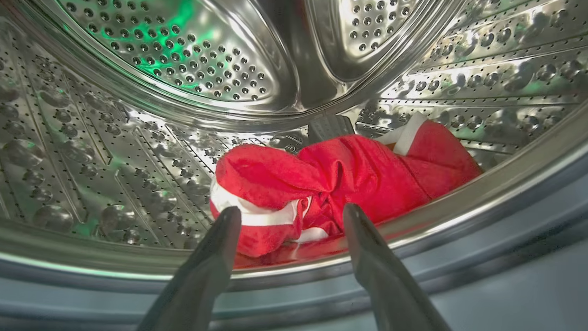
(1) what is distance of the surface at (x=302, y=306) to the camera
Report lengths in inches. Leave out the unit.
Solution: 6.4
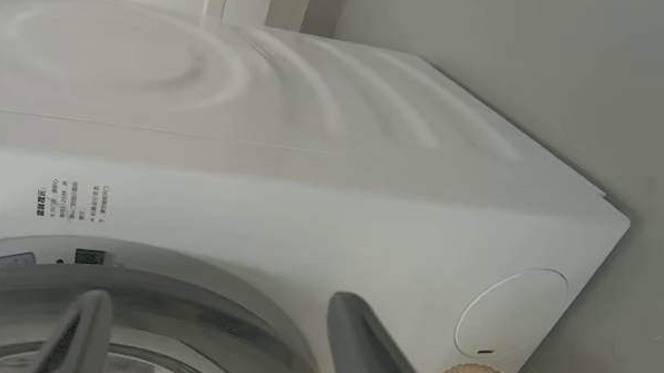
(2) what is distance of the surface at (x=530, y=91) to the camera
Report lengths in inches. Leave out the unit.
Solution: 26.2
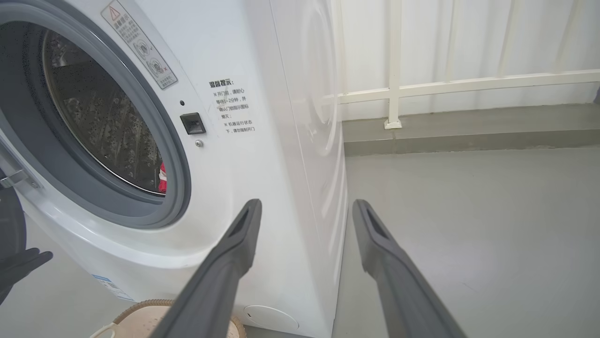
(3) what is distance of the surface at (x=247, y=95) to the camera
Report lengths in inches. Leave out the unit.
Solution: 7.4
